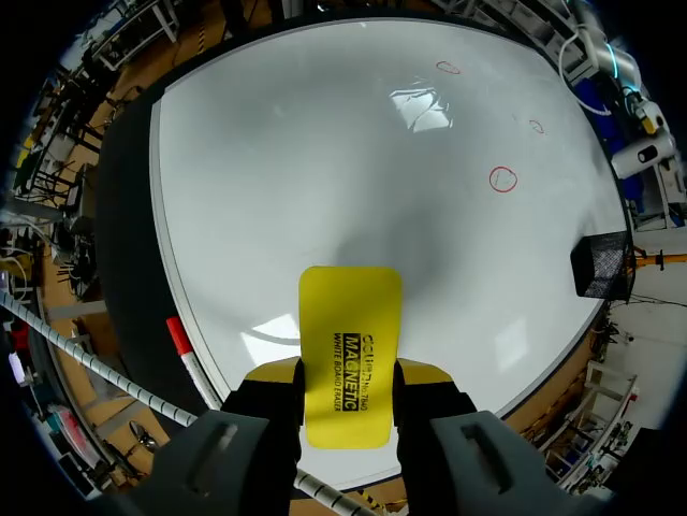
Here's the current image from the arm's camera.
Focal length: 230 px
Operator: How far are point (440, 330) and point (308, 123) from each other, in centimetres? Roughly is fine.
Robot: roughly 22 cm
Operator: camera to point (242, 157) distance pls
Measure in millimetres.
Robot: Point (242, 157) sits about 176 mm away.
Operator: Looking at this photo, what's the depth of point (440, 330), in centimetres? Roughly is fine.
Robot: Approximately 18 cm.
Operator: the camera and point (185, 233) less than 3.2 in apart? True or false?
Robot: False
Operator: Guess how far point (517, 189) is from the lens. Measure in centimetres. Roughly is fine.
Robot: Depth: 19 cm.
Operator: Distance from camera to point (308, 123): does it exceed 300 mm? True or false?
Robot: False
